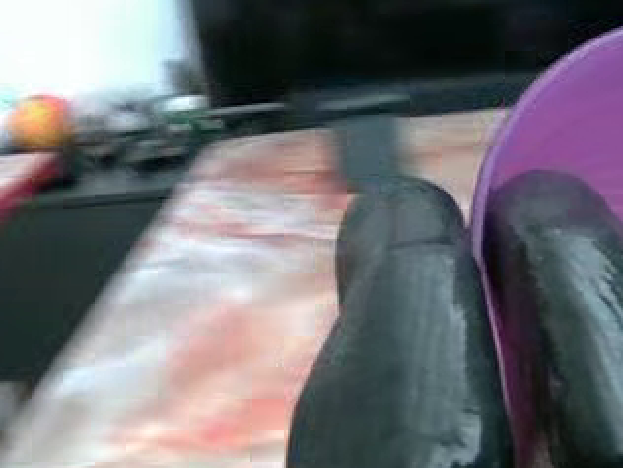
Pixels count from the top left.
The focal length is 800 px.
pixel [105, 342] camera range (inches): 20
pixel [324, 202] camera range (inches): 29
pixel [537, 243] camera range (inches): 3
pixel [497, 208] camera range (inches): 4
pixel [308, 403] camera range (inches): 3
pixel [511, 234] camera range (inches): 3
